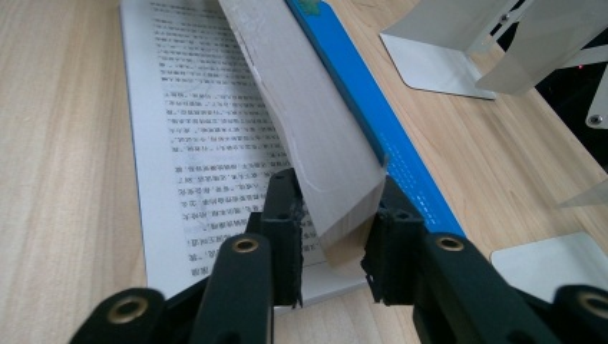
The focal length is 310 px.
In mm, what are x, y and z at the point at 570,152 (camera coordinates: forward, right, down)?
(350, 302, -22)

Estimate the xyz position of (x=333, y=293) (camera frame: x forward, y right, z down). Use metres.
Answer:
(0.165, 0.016, 0.065)

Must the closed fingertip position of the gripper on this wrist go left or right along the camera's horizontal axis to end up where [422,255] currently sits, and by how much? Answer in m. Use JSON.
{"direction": "right", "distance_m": 0.019}

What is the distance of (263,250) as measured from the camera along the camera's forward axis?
0.223 ft

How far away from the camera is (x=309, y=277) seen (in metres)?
0.165

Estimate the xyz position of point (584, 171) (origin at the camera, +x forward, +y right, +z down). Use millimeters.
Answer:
(337, 306, 0)

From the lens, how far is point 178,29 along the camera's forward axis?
239 millimetres

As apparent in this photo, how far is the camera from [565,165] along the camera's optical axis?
12.99 inches

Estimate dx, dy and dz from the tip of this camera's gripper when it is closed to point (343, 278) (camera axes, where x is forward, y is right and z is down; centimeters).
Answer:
(5.9, 1.3, 5.2)

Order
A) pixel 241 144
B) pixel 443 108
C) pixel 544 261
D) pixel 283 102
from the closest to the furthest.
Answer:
pixel 283 102 → pixel 241 144 → pixel 544 261 → pixel 443 108

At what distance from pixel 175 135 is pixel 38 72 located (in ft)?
0.279

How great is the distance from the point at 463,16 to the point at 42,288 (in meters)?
0.429

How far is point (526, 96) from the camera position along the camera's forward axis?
1.290 feet

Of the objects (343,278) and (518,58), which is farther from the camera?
(518,58)

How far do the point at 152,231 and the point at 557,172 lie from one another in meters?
0.373

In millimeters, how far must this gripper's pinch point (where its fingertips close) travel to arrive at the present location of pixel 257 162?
92

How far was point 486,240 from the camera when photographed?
0.228 metres

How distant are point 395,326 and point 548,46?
28.5cm

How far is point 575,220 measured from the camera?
28.1 centimetres

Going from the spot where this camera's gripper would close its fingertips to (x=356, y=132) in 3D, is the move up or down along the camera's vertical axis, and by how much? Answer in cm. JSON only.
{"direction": "up", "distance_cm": 1.8}

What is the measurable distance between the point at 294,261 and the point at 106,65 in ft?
0.643

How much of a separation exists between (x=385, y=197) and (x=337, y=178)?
0.60 inches

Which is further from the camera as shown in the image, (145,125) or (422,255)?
(145,125)

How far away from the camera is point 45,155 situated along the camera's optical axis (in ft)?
0.508

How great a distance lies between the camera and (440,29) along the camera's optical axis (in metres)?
0.359

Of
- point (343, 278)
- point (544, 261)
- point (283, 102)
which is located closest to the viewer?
point (283, 102)

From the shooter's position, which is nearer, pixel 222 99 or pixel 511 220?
pixel 222 99
